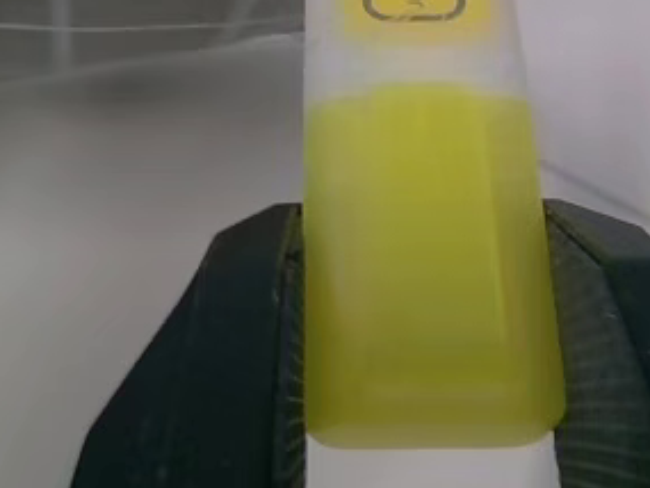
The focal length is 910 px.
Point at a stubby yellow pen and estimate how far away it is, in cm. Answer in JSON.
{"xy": [418, 71], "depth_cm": 10.2}
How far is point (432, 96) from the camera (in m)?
0.100
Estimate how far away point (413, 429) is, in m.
0.084
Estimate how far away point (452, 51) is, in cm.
10.4
